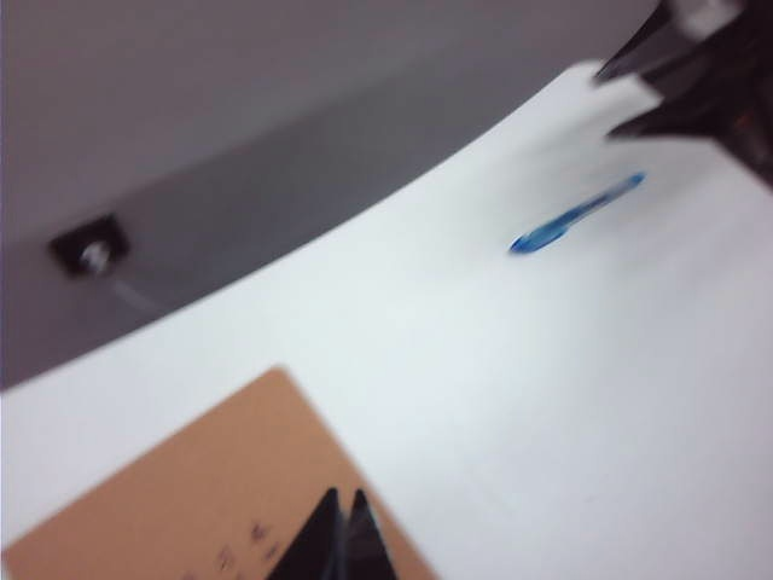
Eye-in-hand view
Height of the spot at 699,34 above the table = 12.5 centimeters.
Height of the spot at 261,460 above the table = 0.0 centimeters.
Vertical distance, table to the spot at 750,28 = 15.7 centimeters.
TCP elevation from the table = 25.1 centimeters.
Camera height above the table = 35.3 centimeters.
